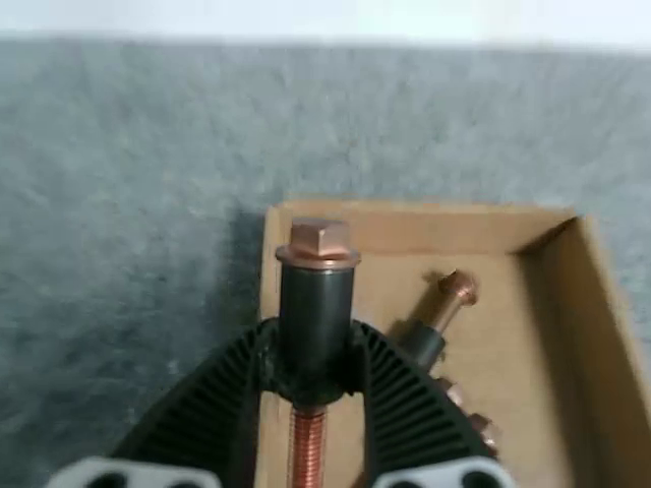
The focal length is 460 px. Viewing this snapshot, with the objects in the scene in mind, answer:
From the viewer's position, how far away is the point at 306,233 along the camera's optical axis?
0.114 meters

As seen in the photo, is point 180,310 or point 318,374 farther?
point 180,310

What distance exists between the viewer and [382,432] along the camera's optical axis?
87 millimetres

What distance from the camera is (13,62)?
32.1cm

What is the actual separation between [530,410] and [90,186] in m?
0.267

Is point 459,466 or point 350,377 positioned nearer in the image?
point 459,466

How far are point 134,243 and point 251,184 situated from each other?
7.5 cm

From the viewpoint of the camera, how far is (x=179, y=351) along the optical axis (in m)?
0.220

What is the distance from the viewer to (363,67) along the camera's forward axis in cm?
36.1

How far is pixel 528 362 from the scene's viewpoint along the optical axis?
23.6 cm

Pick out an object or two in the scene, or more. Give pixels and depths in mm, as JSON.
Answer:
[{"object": "copper bolt", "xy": [318, 242], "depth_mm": 111}, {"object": "cardboard box", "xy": [407, 219], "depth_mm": 234}, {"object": "black sleeve", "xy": [314, 311], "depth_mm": 112}]

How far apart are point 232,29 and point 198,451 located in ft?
1.102

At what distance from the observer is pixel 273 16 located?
0.342 metres

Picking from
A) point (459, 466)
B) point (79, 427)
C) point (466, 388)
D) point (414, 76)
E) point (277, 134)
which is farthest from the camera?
point (414, 76)

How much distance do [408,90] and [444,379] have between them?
0.227m

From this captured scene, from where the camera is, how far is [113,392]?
20.6 centimetres

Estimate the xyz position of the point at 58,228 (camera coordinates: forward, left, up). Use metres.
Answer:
(0.250, 0.152, 0.009)

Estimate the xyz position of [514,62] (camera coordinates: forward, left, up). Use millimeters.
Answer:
(390, -149, 154)
